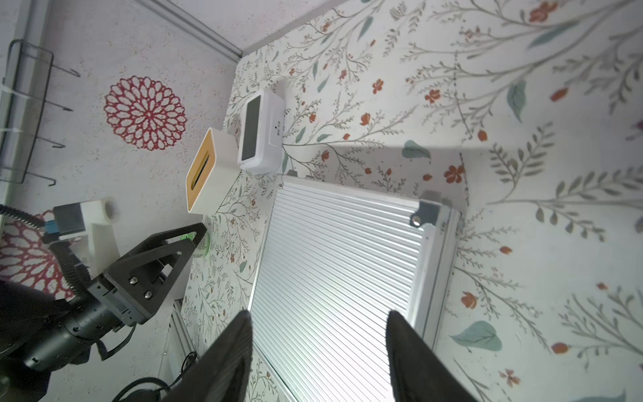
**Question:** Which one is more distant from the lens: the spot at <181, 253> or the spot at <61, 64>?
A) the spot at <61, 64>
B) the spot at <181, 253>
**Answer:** A

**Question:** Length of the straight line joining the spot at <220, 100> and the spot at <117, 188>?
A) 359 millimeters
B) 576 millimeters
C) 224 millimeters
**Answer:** A

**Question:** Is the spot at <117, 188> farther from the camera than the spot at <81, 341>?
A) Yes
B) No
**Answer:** A

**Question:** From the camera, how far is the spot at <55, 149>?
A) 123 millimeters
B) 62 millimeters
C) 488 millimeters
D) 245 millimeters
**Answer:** C

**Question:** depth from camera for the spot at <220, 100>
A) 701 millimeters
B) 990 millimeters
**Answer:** A

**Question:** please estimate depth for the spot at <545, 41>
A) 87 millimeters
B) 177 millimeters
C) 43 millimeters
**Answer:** B

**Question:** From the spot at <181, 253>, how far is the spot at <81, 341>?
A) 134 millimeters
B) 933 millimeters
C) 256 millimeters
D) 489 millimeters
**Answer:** A

